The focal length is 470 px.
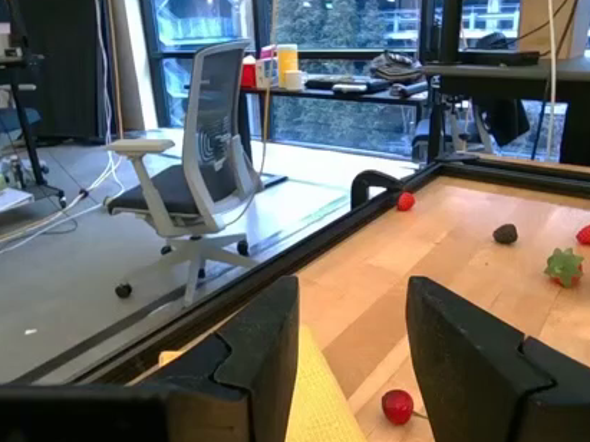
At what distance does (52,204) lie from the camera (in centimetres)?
324.3

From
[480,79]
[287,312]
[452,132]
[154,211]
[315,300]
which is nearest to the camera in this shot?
[287,312]

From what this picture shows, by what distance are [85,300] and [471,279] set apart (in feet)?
6.501

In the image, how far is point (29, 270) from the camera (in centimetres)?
237.7

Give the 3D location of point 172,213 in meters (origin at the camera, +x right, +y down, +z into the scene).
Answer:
(-0.466, -0.030, 1.798)

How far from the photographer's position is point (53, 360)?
1.722 metres

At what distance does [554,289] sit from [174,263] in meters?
2.058

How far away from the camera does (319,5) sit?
3.749 meters

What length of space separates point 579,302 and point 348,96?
1.874 metres

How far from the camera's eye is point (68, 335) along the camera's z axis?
1858mm

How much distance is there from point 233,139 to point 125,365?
1703mm

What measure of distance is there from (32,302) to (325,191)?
1953 mm

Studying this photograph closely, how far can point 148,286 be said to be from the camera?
2183 mm

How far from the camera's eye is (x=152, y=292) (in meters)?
2.140

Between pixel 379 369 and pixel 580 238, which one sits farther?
pixel 580 238

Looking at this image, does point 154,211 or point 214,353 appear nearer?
point 214,353

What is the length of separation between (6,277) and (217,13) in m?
2.965

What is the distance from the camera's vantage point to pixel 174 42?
4.500 meters

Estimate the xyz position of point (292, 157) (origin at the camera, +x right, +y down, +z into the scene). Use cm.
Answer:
(-2.1, -56.6, 411.7)

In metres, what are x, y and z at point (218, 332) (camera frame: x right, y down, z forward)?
(-0.013, 0.018, 0.078)

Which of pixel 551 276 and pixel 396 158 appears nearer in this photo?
pixel 551 276

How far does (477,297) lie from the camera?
1.475 ft

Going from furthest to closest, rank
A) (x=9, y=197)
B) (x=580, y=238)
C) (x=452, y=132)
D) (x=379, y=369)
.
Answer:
(x=9, y=197), (x=452, y=132), (x=580, y=238), (x=379, y=369)
